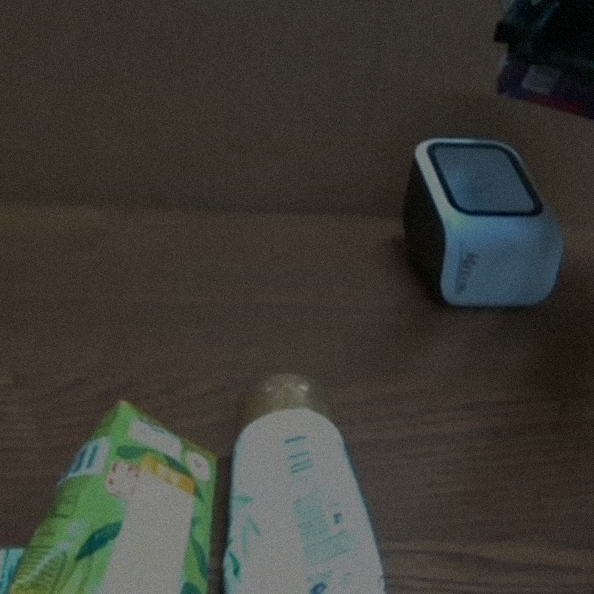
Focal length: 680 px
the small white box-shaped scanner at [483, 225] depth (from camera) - 47.7 cm
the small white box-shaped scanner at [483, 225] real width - 11.1 cm
